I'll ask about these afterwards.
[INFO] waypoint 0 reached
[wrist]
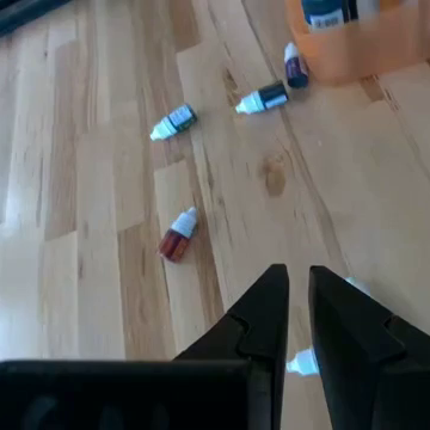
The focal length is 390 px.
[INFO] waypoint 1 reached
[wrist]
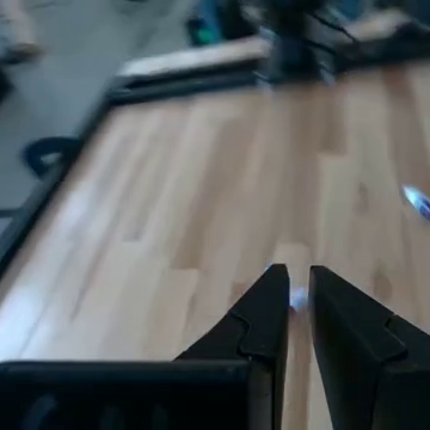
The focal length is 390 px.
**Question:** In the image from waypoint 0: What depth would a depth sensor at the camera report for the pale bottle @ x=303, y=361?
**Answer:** 0.247 metres

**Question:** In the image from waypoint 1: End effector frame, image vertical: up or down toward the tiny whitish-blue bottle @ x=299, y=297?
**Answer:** down

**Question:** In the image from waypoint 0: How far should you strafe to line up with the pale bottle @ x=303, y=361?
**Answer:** right by 0.012 metres

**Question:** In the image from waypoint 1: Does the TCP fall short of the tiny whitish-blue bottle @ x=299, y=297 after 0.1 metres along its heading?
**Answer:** yes

